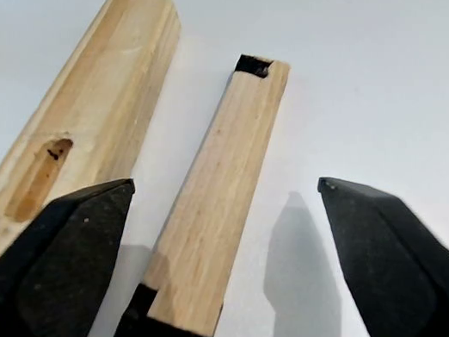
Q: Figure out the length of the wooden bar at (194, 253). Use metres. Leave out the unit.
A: 0.120
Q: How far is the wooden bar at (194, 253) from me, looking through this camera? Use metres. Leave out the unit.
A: 0.090
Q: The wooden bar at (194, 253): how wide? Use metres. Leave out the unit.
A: 0.026
